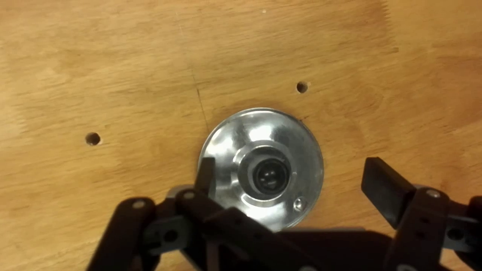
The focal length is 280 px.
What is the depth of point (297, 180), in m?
0.212
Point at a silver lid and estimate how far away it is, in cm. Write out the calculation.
Location: (261, 146)
Endpoints: (208, 137), (320, 191)
Apparent size = sqrt((320 - 208)**2 + (191 - 137)**2) = 124 px
Physical size ~ 9.7 cm
Distance = focal length * physical size / apparent size = 280 * 9.7 / 124 = 21.9 cm
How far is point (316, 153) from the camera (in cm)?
21.4
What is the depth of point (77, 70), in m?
0.196
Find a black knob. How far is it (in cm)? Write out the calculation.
Location: (270, 173)
Endpoints: (271, 158), (271, 194)
Apparent size = 194 - 158 = 36 px
Physical size ~ 2.8 cm
Distance = focal length * physical size / apparent size = 280 * 2.8 / 36 = 21.8 cm
